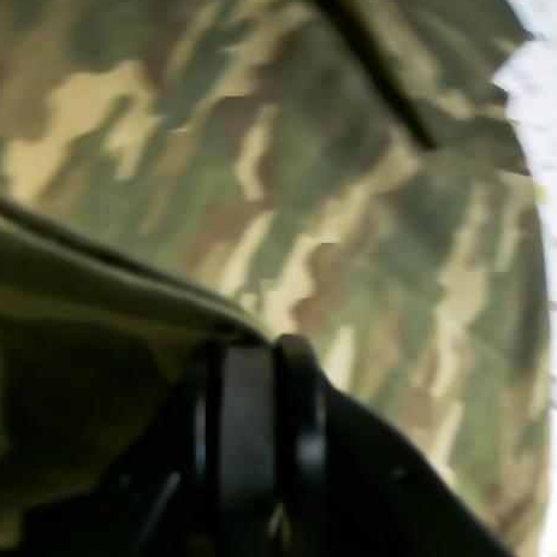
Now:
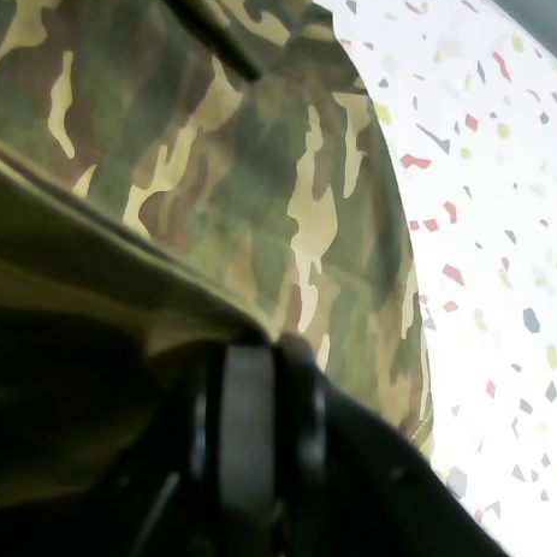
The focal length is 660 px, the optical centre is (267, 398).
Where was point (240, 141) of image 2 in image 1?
[407, 205]
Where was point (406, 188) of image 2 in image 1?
[554, 269]
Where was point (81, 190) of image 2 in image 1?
[254, 232]
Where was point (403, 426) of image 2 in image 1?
[521, 503]
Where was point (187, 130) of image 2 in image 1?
[360, 189]
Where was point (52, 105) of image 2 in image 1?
[244, 151]
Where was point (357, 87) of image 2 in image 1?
[522, 168]
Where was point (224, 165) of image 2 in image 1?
[388, 225]
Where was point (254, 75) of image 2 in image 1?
[431, 145]
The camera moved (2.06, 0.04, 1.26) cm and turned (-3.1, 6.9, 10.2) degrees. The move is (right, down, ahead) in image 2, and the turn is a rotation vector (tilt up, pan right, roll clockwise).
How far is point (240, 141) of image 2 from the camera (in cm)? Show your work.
In image 1: (407, 205)
Lens distortion: small
With the camera's turn undone = (407, 205) rotated by (3.1, -6.9, -10.2) degrees = (288, 154)
Parallax in x = 288 − 240 = 48 px
Pixels from centre = 288 − 267 = 21 px
Depth = (focal length × move right − pixels from centre × move ahead) / parallax = (660 × 2.06 − 21 × 1.26) / 48 = (1359.6 − 26.46) / 48 = 1333.14 / 48 = 27.8 cm
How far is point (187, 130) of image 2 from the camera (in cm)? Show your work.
In image 1: (360, 189)
Lens distortion: small
With the camera's turn undone = (360, 189) rotated by (3.1, -6.9, -10.2) degrees = (239, 144)
Parallax in x = 239 − 187 = 52 px
Pixels from centre = 239 − 267 = -28 px
Depth = (focal length × move right − pixels from centre × move ahead) / parallax = (660 × 2.06 − (-28) × 1.26) / 52 = (1359.6 − (-35.28)) / 52 = 1394.88 / 52 = 26.8 cm
